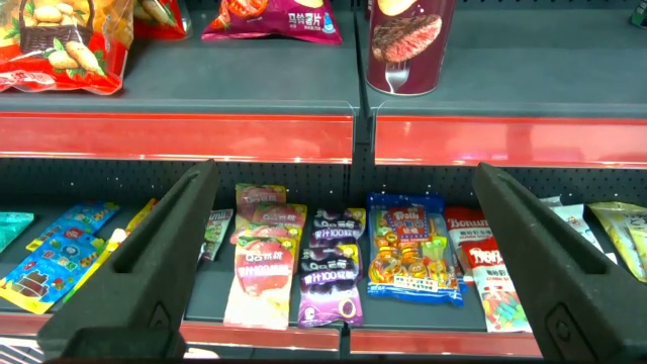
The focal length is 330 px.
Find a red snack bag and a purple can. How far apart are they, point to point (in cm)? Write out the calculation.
Red snack bag: at (299, 19), depth ≈ 37.3 cm
Purple can: at (409, 21), depth ≈ 24.7 cm
Gap in the image plane ≈ 11.3 cm
Depth gap = 37.3 - 24.7 = 12.6 cm
Distance = sqrt(gap in the image plane^2 + depth gap^2) = sqrt(11.3^2 + 12.6^2) = 16.9 cm
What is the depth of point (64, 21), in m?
0.292
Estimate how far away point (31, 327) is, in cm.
60.0
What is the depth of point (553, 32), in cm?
39.9
